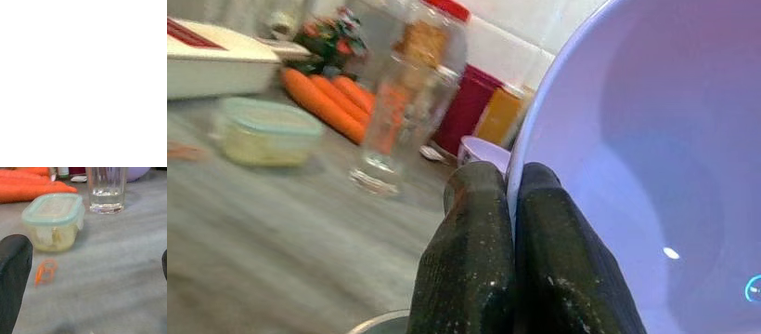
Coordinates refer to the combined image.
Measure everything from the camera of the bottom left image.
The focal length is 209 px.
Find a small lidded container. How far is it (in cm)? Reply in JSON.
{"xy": [54, 221], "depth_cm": 21.9}
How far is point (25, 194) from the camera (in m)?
0.387
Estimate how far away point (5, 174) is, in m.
0.454
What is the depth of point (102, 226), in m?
0.295
